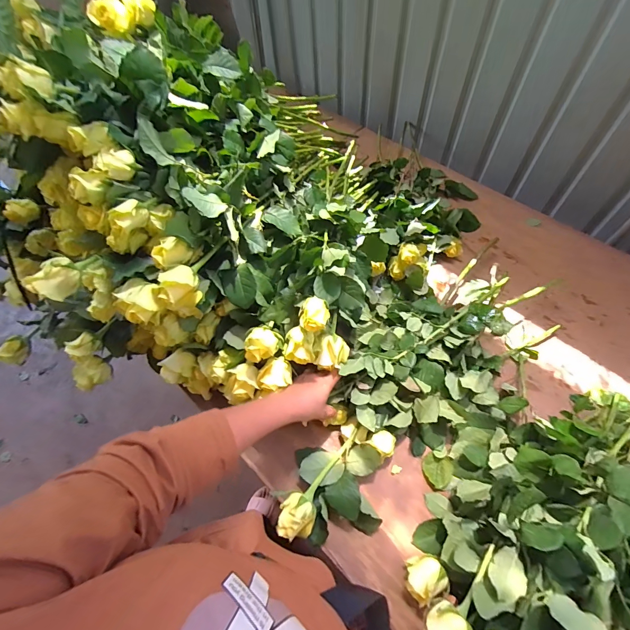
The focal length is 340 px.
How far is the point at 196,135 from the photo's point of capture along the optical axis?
1.703ft

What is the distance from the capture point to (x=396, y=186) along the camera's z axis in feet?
2.688

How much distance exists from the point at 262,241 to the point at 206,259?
3.77 inches

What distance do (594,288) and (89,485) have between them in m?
0.918

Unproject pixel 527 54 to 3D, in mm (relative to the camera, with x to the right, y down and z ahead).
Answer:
(494, -606, 781)

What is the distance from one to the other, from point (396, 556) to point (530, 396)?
0.332m

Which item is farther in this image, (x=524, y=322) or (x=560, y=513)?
(x=524, y=322)

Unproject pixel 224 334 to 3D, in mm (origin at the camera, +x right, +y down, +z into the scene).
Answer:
(-137, 29, 510)

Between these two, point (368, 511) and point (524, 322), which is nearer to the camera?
point (368, 511)

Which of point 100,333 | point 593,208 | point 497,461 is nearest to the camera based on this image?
point 497,461

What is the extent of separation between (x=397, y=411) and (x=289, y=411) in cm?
19.9

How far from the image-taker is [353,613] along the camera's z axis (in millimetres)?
352

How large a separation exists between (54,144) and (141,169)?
10.5cm

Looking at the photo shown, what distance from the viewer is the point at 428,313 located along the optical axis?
23.39 inches

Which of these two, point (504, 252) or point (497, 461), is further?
point (504, 252)

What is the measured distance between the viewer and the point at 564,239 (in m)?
0.805

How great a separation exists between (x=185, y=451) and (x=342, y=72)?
1.255 meters

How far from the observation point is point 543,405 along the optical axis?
1.794ft

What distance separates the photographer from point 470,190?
87.9cm

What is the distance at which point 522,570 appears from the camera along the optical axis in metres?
0.381

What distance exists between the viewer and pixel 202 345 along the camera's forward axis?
530 millimetres

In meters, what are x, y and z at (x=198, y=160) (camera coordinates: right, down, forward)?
(-0.181, -0.240, 0.520)

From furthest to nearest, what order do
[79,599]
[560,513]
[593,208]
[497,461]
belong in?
[593,208] > [497,461] > [560,513] > [79,599]
